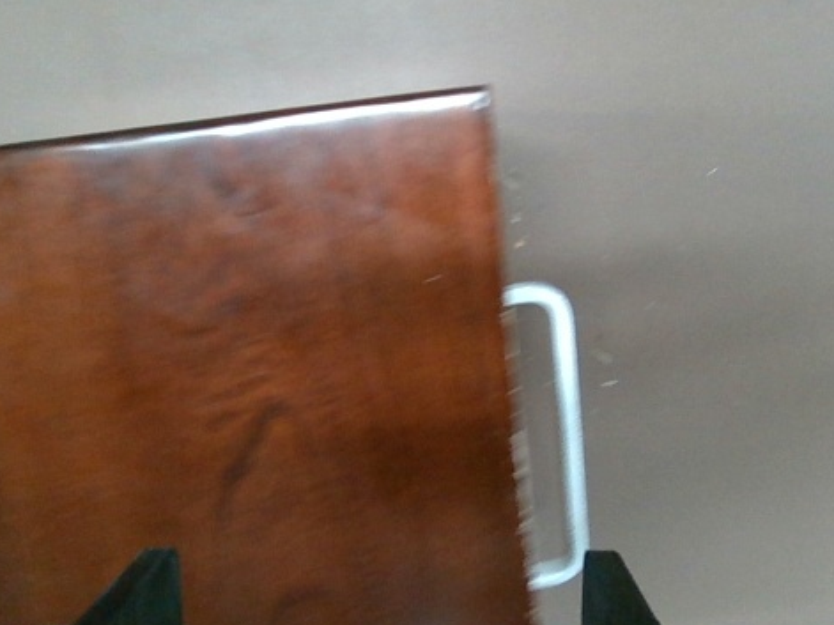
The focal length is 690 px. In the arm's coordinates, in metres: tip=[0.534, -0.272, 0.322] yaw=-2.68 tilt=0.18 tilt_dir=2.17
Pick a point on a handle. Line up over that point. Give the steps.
Handle: at (555, 570)
Going straight down, the gripper lands at: (392, 388)
Offset right in the image ~ 0.118 m
Offset up in the image ~ -0.236 m
Image right, in the arm's axes = (cos(yaw), sin(yaw)) = (cos(-2.68), sin(-2.68)) = (-0.895, -0.445)
Image up, in the arm's axes = (-sin(yaw), cos(yaw)) = (0.445, -0.895)
Move = offset right * image right + offset up * image up = 0.118 * (-0.895, -0.445) + (-0.236) * (0.445, -0.895) = (-0.211, 0.159) m
New position = tip + move = (0.534, -0.272) + (-0.211, 0.159) = (0.323, -0.113) m
Length of the move = sqrt((-0.211)**2 + 0.159**2) = 0.264 m
Lined up already (within 0.02 m)? 0.264 >= 0.02, so no
